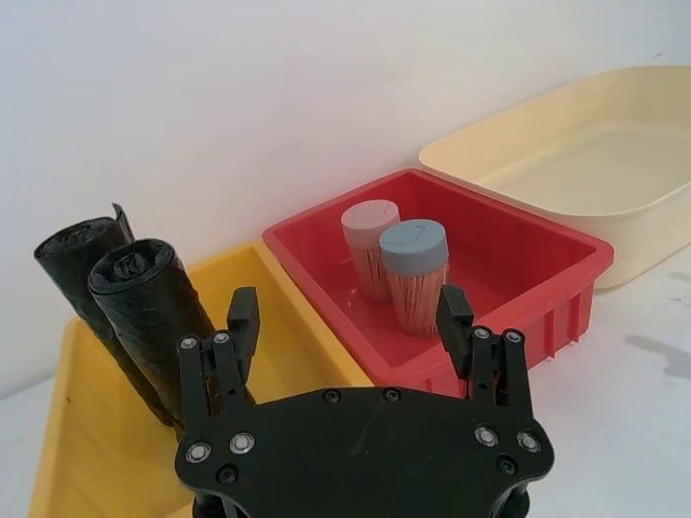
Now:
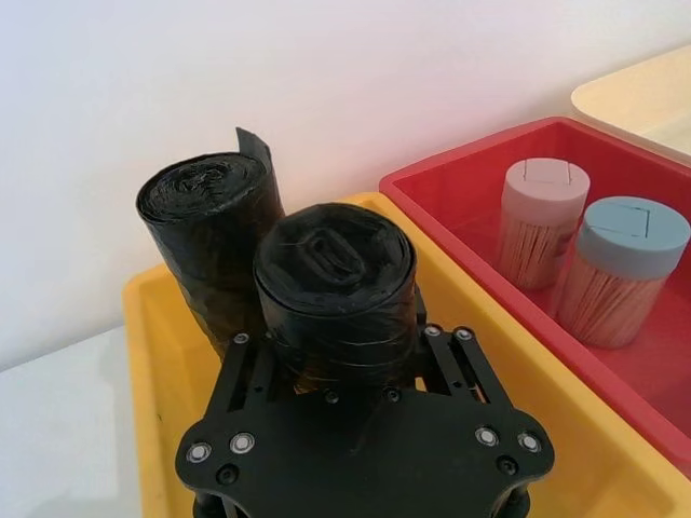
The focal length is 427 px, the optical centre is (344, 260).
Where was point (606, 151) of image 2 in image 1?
[438, 190]
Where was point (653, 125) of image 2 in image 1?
[515, 165]
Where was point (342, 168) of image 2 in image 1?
[239, 227]
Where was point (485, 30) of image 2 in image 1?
[337, 113]
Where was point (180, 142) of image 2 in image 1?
hidden
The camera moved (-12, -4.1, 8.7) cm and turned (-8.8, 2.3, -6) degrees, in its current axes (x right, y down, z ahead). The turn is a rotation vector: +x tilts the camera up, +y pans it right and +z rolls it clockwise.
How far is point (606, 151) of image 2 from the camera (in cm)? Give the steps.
Same point in image 1: (438, 190)
Lens distortion: small
Corrected for the turn = (438, 190) rotated by (8.8, -2.3, 6) degrees = (434, 131)
Disparity in x = 434 - 606 = -172 px
Pixels from centre = 434 - 344 = 90 px
Depth = (focal length * move right - pixels from centre * move ahead) / disparity = (427 * (-12) - 90 * 8.7) / (-172) = (-5124 - 783) / (-172) = -5907 / (-172) = 34.3 cm
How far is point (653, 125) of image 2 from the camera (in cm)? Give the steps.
Same point in image 1: (515, 165)
Lens distortion: small
Corrected for the turn = (515, 165) rotated by (8.8, -2.3, 6) degrees = (515, 114)
Disparity in x = 515 - 653 = -138 px
Pixels from centre = 515 - 344 = 171 px
Depth = (focal length * move right - pixels from centre * move ahead) / disparity = (427 * (-12) - 171 * 8.7) / (-138) = (-5124 - 1487.7) / (-138) = -6611.7 / (-138) = 47.9 cm
